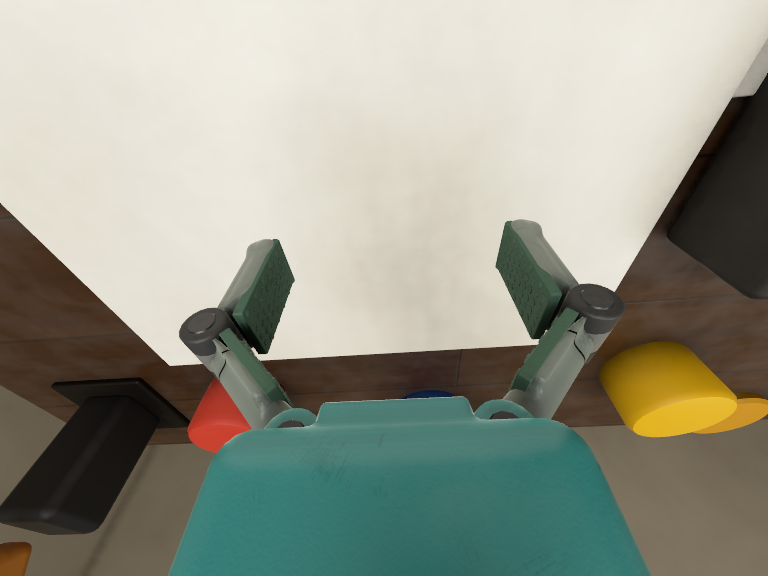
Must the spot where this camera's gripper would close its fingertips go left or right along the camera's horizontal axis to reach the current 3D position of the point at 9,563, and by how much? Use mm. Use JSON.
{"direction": "left", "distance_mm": 346}

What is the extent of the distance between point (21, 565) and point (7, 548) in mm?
21

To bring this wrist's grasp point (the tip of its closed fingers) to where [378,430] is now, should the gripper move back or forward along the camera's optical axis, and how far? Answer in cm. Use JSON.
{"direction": "back", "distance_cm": 8.0}

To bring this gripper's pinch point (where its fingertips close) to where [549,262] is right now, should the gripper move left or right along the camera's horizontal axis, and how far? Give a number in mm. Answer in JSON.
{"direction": "right", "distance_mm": 53}

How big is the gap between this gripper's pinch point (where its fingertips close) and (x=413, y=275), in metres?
0.13

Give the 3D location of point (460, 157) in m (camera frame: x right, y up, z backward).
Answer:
(0.049, 0.084, -0.192)

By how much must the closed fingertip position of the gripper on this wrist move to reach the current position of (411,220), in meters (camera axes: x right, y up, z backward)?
(0.017, 0.034, -0.087)

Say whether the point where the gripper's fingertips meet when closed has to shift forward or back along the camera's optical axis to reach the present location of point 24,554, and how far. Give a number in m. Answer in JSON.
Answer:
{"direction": "forward", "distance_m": 0.146}

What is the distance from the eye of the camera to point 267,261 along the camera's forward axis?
11.8 cm

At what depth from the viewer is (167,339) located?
12.52 inches

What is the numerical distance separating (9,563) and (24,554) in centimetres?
1.1

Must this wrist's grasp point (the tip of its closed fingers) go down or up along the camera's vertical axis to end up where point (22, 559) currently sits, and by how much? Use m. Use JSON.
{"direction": "down", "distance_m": 0.273}

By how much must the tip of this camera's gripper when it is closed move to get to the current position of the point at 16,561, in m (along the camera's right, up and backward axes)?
(-0.345, -0.271, -0.140)

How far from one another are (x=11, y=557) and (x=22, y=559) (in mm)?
11

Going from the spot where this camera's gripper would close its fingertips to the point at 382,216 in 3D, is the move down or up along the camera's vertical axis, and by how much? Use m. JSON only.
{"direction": "up", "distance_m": 0.036}

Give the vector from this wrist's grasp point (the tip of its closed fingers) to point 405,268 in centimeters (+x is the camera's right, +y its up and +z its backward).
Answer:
(1.5, 0.0, -11.8)

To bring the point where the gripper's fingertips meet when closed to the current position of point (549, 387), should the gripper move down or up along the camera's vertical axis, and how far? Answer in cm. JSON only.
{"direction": "down", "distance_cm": 4.2}

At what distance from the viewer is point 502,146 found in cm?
18.7

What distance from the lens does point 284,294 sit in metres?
0.13

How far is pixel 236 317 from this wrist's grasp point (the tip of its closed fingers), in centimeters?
6.9
